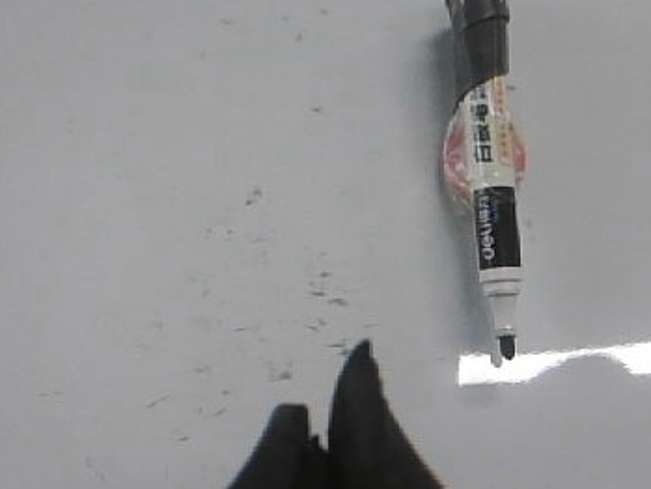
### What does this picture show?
A gripper's dark fingertips are over a pale grey surface with small dark smudges, where an uncapped black-and-white marker lies at the right with something reddish in clear wrapping beneath it.

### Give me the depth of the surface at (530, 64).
About 343 mm

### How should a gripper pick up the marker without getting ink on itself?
Grip the barrel, away from the exposed tip.

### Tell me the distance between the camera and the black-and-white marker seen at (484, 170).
About 311 mm

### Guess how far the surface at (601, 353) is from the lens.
About 322 mm

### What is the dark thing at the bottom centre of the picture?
It is the tips of the gripper's black fingers.

